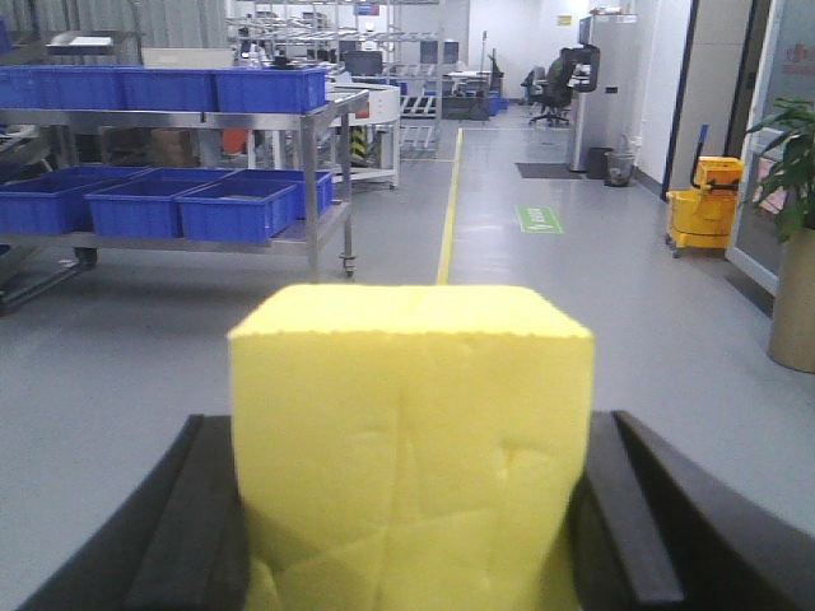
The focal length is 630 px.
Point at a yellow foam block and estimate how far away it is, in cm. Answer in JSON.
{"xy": [410, 434], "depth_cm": 8.5}
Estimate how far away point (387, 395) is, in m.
0.084
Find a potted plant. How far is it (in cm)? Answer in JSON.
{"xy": [790, 167], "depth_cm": 220.2}
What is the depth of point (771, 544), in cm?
7.1
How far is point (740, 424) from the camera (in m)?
1.946
